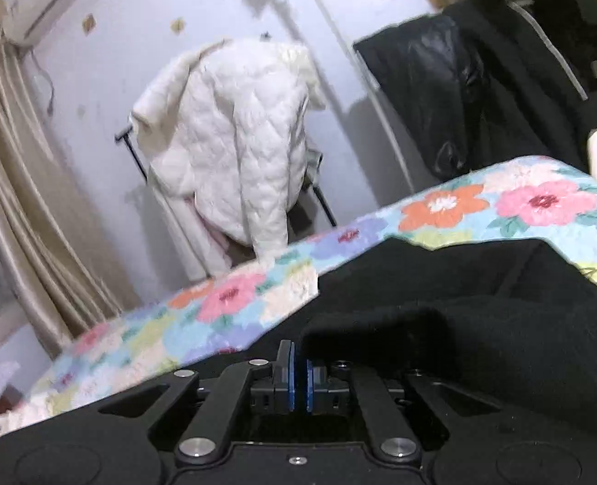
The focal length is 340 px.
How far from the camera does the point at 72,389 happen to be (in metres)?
0.563

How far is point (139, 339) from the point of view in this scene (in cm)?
63.5

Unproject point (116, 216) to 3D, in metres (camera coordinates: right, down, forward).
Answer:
(-0.843, -0.137, 1.416)

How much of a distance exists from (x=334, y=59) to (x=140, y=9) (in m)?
0.871

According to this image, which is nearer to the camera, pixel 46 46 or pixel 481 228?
pixel 481 228

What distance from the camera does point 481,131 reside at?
0.786 metres

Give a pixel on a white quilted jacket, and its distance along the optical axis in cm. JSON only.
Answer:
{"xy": [233, 147], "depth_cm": 85.3}

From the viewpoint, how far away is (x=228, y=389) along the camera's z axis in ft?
0.255

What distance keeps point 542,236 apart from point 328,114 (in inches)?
38.63

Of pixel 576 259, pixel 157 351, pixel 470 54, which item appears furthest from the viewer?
pixel 470 54

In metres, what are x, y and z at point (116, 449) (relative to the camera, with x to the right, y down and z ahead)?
(-0.036, 0.039, 0.049)

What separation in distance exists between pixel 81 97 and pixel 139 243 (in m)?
0.776

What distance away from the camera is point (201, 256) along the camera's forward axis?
0.989 metres

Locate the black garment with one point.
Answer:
[461,366]

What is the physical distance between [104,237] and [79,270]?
0.976 feet

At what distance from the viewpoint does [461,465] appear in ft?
0.151

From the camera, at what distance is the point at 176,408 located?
0.233 feet

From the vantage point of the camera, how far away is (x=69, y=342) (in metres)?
1.024

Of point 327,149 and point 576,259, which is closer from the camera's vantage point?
point 576,259
